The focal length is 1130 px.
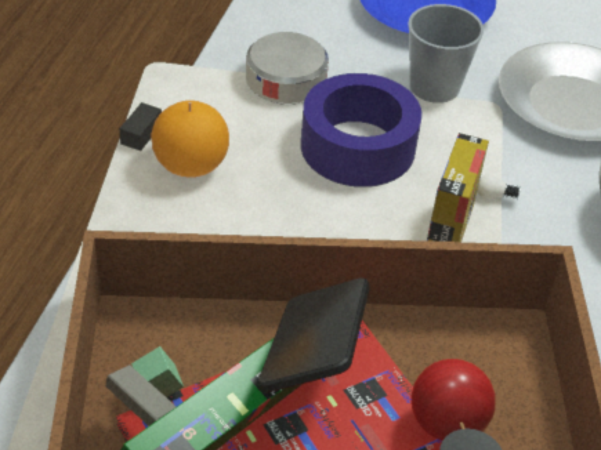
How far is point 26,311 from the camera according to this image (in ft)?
5.902

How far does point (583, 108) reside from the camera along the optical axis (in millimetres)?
1176

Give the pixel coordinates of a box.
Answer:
(458, 189)

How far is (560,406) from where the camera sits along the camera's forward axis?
91.4 cm

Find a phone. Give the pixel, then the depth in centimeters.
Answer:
(315, 336), 81.9 centimeters

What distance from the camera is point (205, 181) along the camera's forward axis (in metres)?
1.073

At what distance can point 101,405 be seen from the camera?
2.908ft

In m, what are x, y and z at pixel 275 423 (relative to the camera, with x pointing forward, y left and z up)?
(0.873, 0.019, -0.153)

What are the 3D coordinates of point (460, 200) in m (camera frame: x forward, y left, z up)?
(0.961, -0.135, 0.020)

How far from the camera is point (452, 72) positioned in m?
1.138

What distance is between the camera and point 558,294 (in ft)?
3.087

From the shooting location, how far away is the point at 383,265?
94.0 centimetres

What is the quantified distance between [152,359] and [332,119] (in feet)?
1.191
